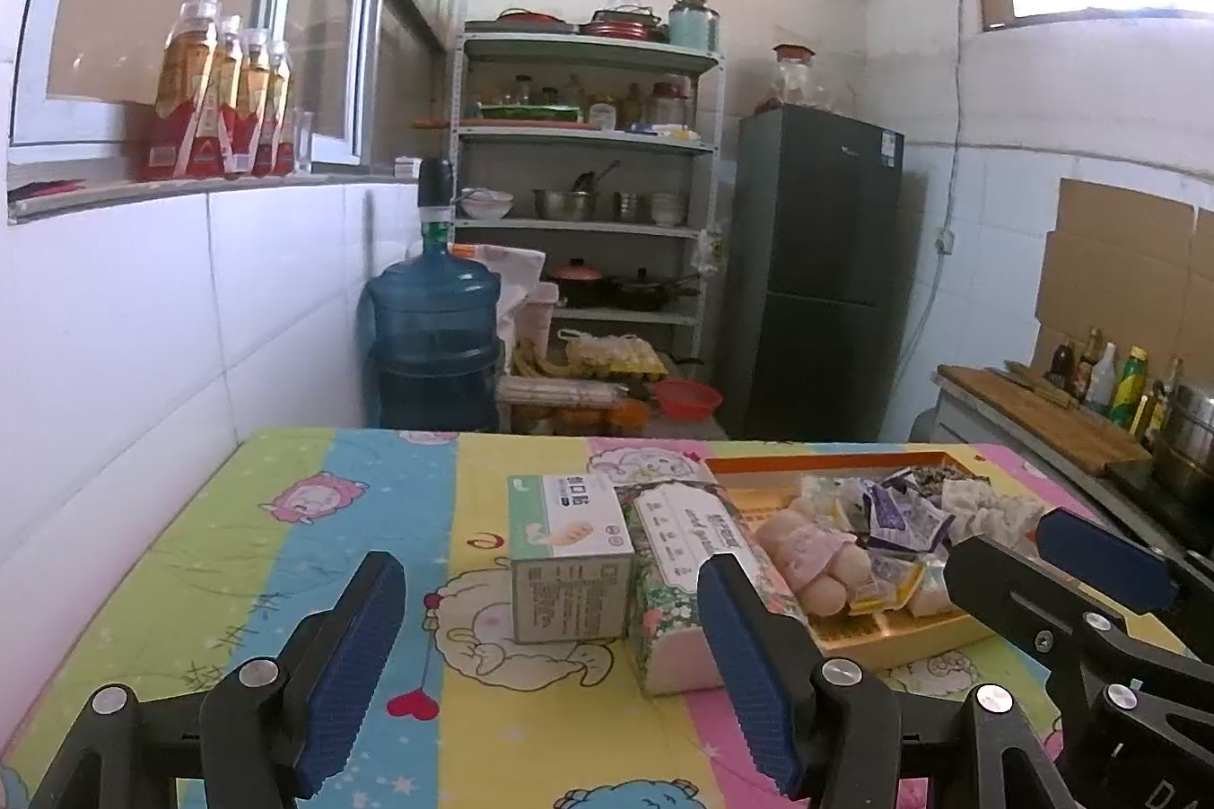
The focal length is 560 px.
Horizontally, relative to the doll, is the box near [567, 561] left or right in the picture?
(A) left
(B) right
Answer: A
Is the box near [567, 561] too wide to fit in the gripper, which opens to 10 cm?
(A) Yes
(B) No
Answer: B
